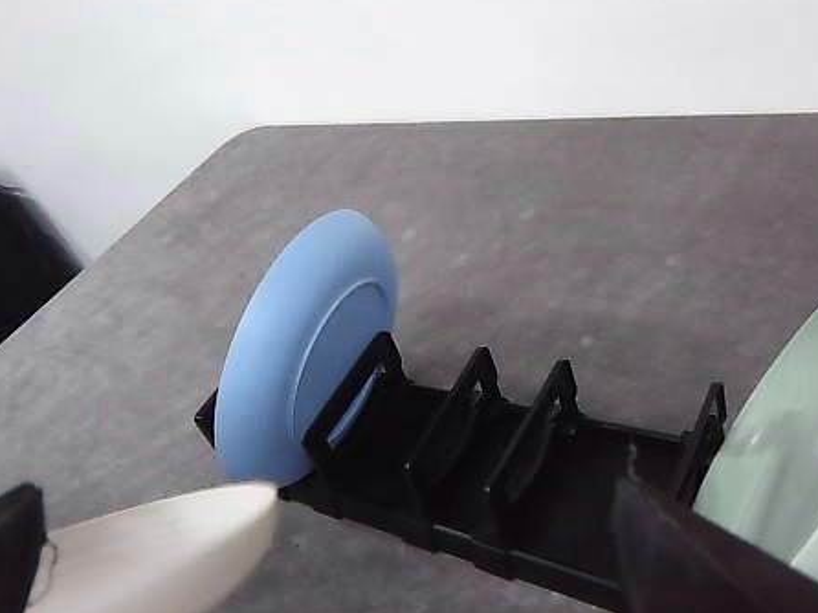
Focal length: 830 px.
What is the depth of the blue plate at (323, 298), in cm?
52.6
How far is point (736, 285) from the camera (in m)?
0.59
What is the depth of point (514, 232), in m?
0.74
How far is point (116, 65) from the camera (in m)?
1.20
